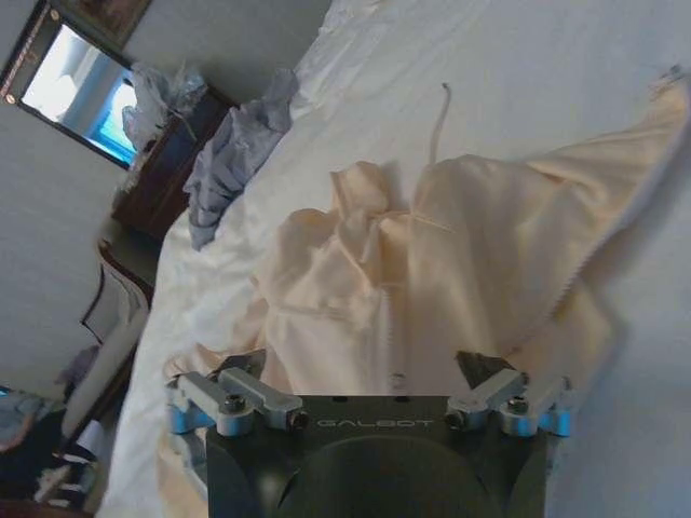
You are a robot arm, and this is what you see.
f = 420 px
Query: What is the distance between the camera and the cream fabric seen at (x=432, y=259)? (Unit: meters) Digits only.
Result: 0.26
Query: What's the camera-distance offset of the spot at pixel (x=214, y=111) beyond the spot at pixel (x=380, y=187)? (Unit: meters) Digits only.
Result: 2.39
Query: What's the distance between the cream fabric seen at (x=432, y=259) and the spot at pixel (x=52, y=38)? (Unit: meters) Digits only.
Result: 3.58
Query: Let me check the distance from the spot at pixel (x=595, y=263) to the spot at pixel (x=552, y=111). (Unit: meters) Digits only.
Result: 0.14
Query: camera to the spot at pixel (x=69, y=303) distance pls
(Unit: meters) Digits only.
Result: 3.62
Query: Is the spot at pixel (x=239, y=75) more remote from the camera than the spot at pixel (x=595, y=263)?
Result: yes
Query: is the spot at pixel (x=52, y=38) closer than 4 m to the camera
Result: yes
